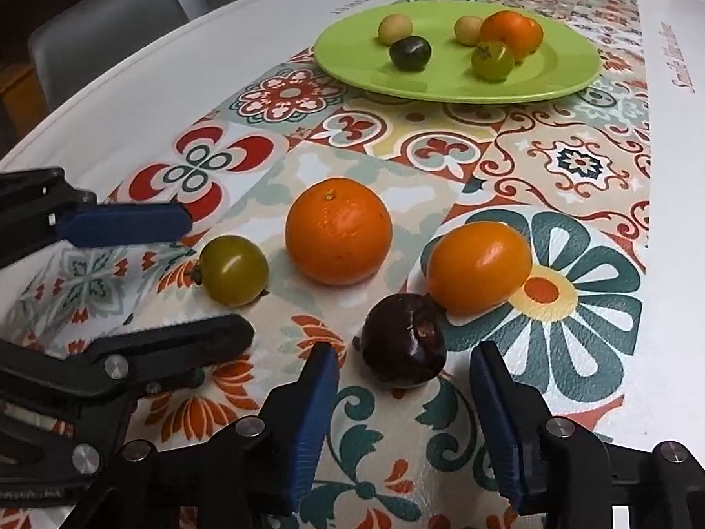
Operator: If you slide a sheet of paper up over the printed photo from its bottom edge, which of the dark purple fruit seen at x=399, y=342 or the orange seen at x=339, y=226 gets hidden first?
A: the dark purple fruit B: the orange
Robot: A
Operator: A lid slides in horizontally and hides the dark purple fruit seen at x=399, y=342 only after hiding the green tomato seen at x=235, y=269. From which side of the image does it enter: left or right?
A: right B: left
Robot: B
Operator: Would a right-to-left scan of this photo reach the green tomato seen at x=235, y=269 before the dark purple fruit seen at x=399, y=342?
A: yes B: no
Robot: B
